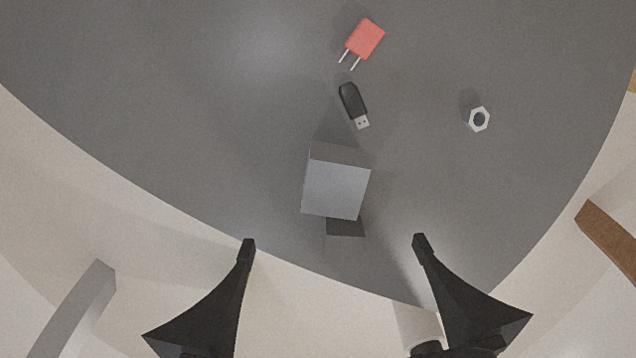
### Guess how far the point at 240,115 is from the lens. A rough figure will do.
Depth: 25cm.

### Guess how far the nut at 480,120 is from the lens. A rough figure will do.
Depth: 24cm.

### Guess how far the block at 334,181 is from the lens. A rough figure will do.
Depth: 22cm.

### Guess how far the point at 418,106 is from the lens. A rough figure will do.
Depth: 24cm.

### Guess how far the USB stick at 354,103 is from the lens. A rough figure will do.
Depth: 23cm.

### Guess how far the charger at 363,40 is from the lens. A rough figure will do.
Depth: 20cm.

